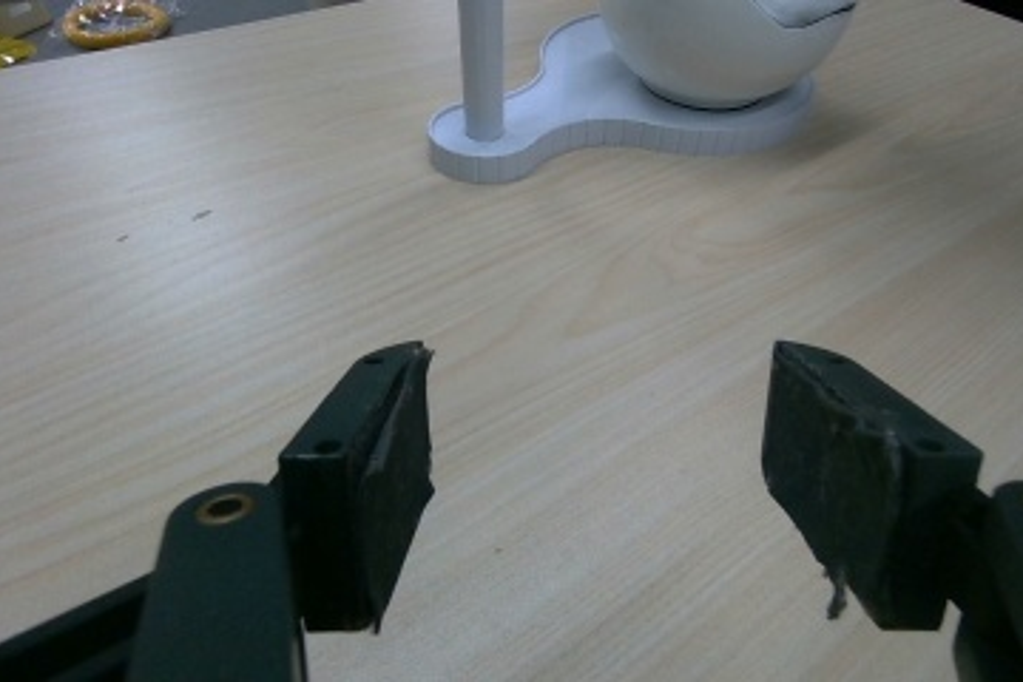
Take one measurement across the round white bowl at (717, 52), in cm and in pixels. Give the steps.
Actual span ≈ 10.6 cm
Edges: (618, 53), (828, 53)
Span in the image = 828 − 618 = 210 px
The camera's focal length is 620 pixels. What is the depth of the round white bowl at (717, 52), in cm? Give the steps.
Depth = focal length × actual span ÷ span in the image = 620 × 10.6 ÷ 210 = 31.3 cm
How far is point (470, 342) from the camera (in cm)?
23.7
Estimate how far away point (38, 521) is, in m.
0.180
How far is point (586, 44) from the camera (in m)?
0.393
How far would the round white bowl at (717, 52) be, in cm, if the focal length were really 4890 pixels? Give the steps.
Depth = focal length × actual span ÷ span in the image = 4890 × 10.6 ÷ 210 = 246.8 cm
